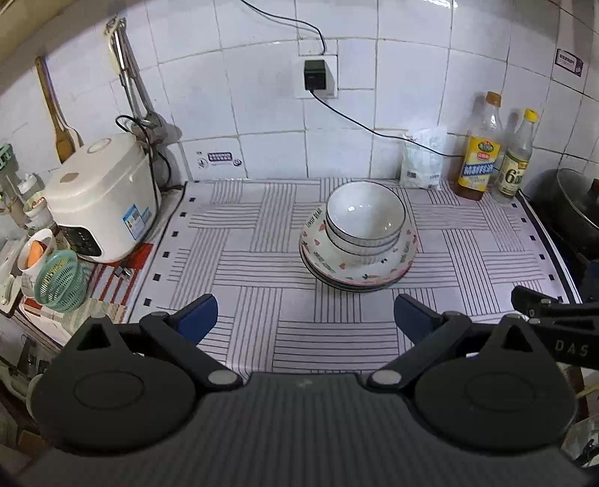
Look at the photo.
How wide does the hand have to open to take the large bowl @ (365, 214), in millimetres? 114
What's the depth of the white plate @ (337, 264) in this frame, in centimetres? 45
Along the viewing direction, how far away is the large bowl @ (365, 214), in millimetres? 430
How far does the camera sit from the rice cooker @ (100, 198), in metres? 0.40
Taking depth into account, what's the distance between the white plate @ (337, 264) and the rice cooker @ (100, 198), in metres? 0.43
